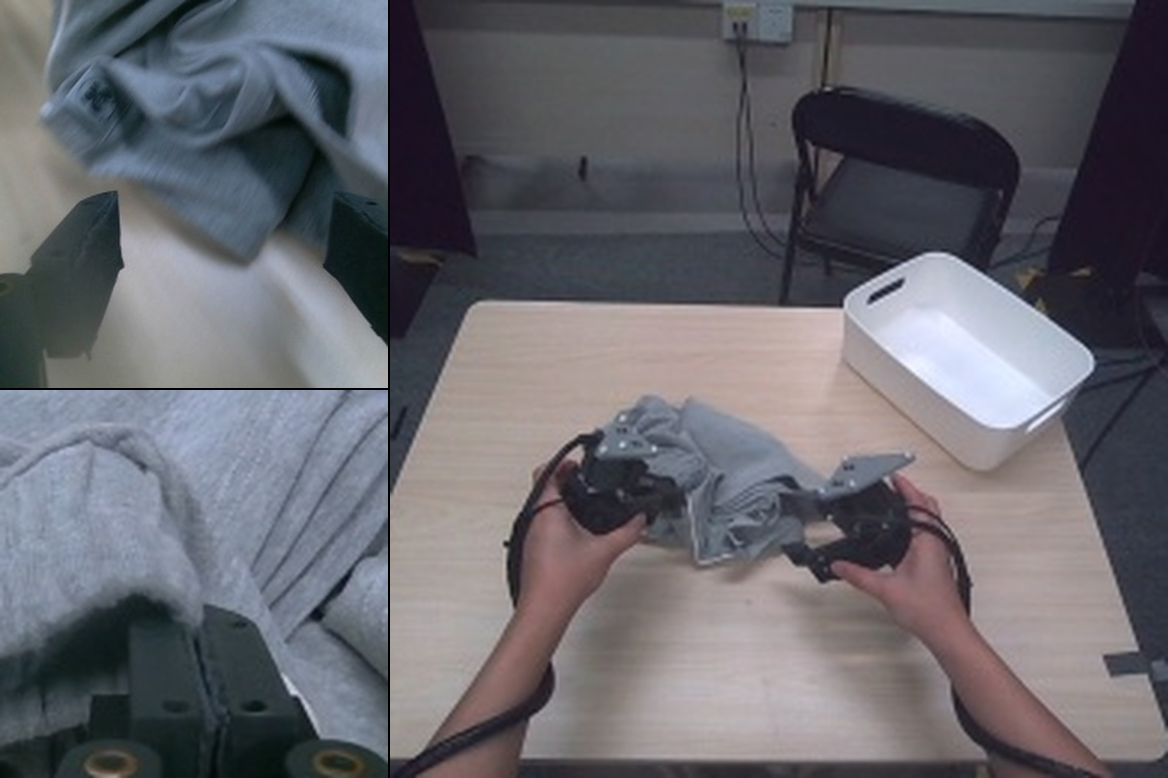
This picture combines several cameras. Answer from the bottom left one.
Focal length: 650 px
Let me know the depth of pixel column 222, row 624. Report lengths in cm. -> about 10.8cm
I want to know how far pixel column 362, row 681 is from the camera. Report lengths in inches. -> about 6.9in
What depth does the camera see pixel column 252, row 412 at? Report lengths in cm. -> about 19.1cm
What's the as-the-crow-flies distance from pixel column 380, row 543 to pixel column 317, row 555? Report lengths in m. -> about 0.020m
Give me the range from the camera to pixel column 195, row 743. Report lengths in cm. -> about 7.8cm
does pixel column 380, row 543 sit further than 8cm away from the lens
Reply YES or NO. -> YES
